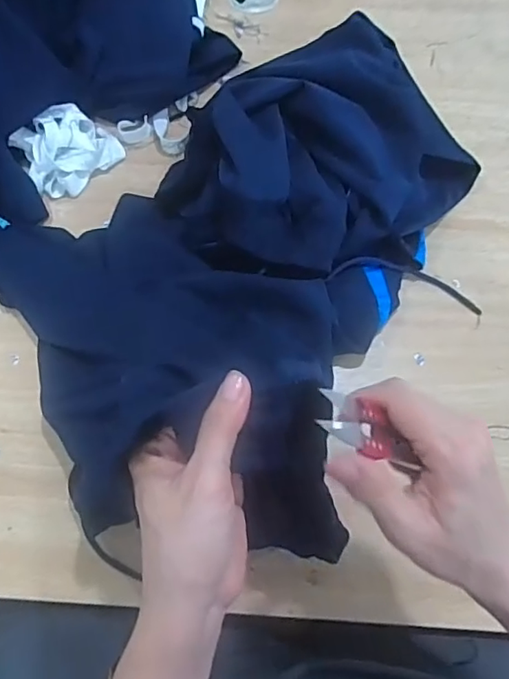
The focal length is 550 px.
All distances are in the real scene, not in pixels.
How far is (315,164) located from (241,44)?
0.784ft

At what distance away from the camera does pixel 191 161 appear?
0.54 meters

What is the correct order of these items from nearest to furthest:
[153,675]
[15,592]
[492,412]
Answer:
[153,675] → [15,592] → [492,412]

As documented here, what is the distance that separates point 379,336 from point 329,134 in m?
0.20

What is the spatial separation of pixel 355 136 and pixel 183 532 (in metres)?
0.41

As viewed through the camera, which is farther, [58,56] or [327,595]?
[58,56]

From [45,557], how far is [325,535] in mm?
235

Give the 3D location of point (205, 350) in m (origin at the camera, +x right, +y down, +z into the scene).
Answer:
(-0.041, 0.008, 0.457)

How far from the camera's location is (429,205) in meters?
0.56

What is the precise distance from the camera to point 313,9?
66.6 centimetres

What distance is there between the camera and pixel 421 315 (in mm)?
542

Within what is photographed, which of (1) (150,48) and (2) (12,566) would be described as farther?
(1) (150,48)

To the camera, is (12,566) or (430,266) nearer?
(12,566)

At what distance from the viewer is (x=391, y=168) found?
0.53 meters

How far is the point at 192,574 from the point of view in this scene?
263 mm

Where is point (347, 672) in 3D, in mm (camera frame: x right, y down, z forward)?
(66, 241, 432)

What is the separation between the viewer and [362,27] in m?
0.57

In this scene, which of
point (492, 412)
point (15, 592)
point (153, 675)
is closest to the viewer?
point (153, 675)

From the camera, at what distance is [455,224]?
0.58m

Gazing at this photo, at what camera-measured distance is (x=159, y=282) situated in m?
0.50

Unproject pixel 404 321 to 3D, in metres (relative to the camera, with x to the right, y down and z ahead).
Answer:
(0.141, -0.019, 0.541)

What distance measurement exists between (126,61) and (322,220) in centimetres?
27.4

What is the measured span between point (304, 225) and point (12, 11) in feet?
1.13
